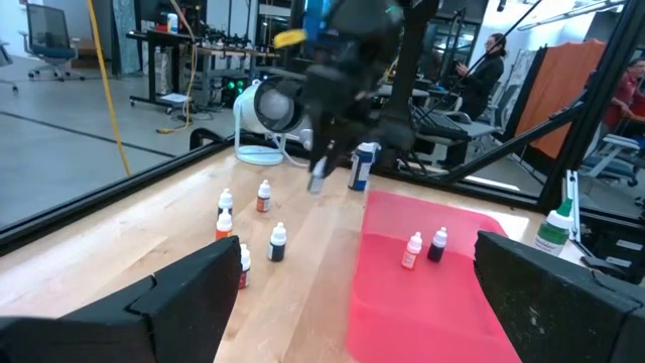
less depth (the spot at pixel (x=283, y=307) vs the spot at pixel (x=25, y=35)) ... The spot at pixel (x=283, y=307)
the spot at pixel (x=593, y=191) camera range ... 2.83 m
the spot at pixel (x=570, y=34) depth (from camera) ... 3.15 m
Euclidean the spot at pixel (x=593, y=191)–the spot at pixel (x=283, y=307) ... 3.47 m
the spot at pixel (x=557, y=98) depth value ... 2.73 m
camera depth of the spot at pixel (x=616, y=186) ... 3.03 m
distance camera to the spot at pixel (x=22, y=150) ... 2.11 m
